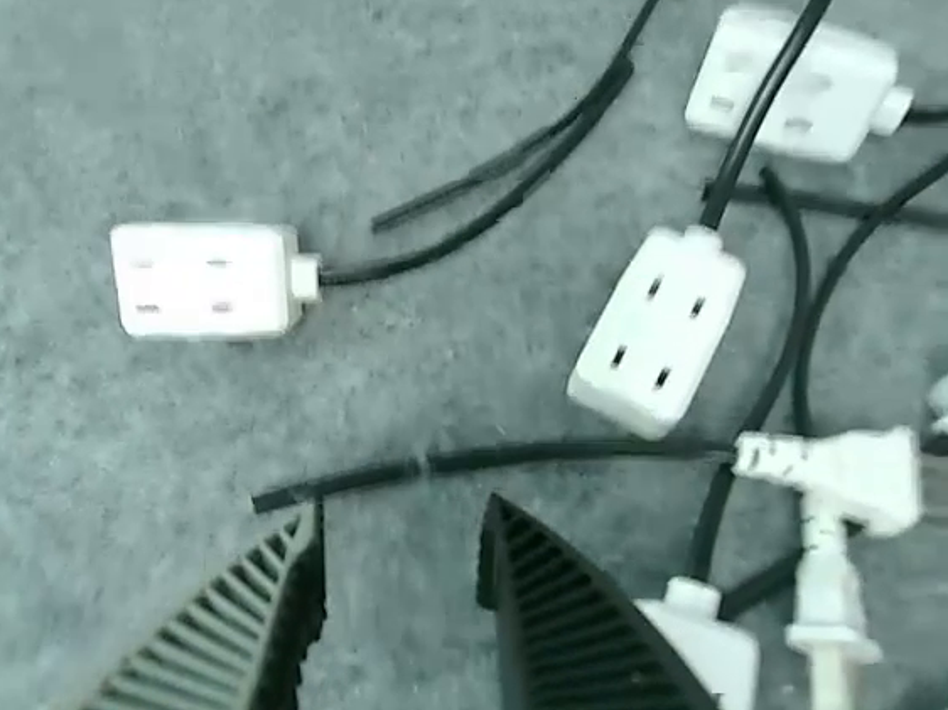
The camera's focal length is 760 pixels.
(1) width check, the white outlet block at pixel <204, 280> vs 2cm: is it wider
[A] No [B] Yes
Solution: [B] Yes
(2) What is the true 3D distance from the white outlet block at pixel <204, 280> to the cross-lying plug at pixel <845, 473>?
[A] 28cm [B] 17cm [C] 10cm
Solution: [B] 17cm
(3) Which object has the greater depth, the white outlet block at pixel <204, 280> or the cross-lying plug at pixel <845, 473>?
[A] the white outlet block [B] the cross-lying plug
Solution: [A] the white outlet block
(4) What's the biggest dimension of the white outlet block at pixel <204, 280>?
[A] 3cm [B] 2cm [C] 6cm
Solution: [C] 6cm
